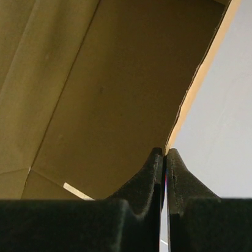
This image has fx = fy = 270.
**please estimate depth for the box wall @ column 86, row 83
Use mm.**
Somewhere near 214 millimeters.

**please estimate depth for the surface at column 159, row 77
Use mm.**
Somewhere near 192 millimeters.

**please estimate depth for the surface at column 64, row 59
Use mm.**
Somewhere near 203 millimeters.

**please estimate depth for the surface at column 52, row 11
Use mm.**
Somewhere near 172 millimeters.

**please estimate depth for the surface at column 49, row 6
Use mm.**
Somewhere near 167 millimeters.

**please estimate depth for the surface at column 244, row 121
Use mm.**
Somewhere near 560 millimeters.

